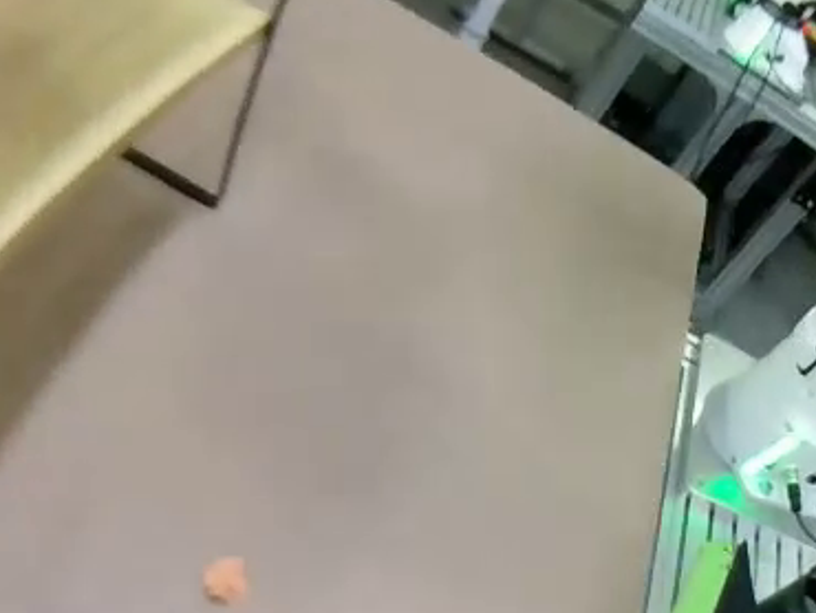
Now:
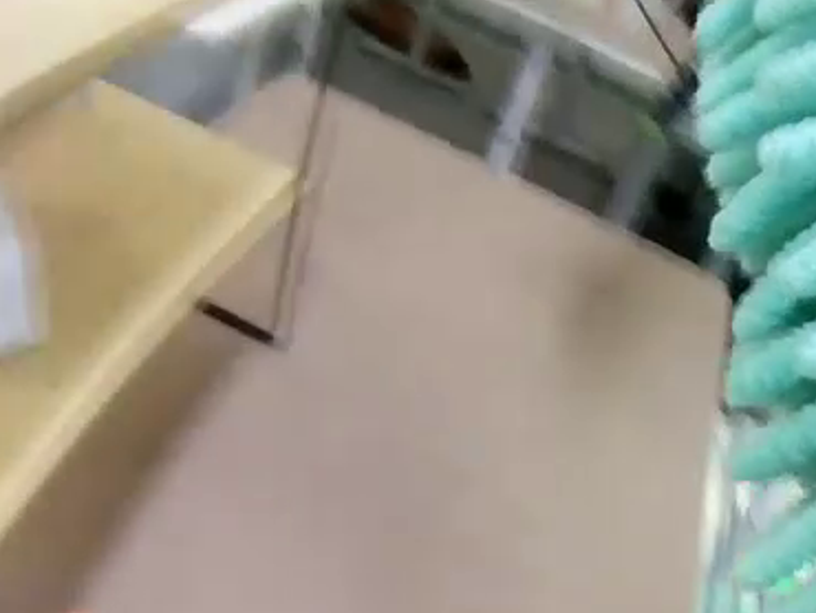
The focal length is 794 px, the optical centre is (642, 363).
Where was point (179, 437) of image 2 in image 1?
[97, 303]
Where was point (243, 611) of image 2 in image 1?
[153, 511]
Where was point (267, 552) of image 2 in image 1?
[185, 443]
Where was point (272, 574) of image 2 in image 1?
[188, 469]
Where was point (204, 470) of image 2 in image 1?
[120, 343]
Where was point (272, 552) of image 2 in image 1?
[190, 444]
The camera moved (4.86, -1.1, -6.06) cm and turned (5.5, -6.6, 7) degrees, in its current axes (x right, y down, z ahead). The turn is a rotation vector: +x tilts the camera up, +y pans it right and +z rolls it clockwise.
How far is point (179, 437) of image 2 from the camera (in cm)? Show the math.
In image 1: (97, 303)
Lens distortion: too large to triangulate
Estimated depth: about 57.0 cm
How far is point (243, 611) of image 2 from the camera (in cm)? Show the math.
In image 1: (153, 511)
Lens distortion: too large to triangulate
Estimated depth: about 49.6 cm
